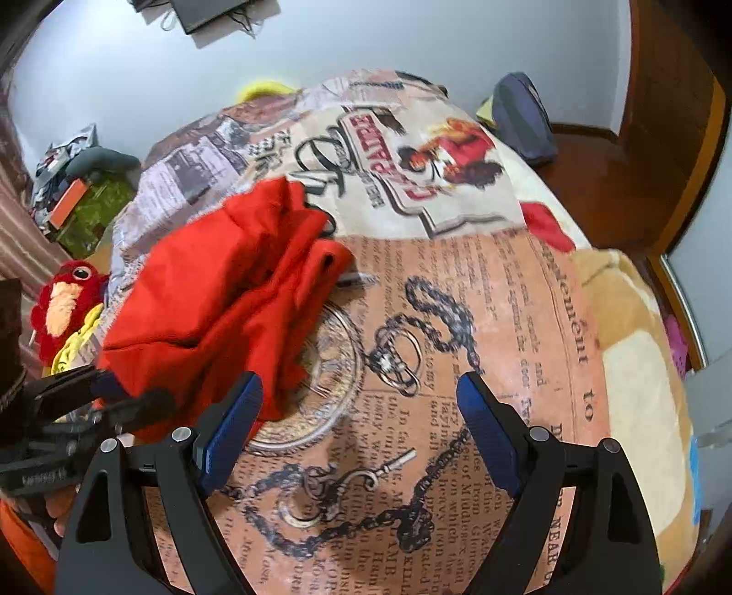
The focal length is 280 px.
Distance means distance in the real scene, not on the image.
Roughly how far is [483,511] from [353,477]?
90mm

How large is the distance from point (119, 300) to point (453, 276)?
23.63 inches

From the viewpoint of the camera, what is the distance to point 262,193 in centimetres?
21.5

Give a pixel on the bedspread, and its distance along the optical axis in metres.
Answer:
(458, 320), 0.215 metres

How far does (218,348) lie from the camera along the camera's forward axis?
0.171 meters

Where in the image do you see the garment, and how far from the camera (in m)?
(229, 292), 0.181 m

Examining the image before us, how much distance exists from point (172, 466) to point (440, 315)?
206 mm

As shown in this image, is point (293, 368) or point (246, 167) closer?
point (293, 368)

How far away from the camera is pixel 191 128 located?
467 mm

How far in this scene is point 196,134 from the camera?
1.516 feet

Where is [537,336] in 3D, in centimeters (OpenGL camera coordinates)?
(13.8, -2.6, -18.3)

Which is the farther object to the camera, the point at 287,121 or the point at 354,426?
the point at 287,121

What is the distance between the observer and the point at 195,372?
160 millimetres

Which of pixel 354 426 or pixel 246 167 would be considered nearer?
pixel 354 426

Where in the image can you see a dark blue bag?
(522, 118)

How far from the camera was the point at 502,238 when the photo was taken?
0.239 metres

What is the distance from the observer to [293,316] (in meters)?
0.196

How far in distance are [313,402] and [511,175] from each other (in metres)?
0.377

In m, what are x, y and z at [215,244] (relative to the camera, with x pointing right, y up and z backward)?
(-0.111, 0.045, -0.197)

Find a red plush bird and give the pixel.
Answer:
(69, 301)

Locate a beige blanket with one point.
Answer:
(632, 343)

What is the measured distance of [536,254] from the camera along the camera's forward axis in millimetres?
218
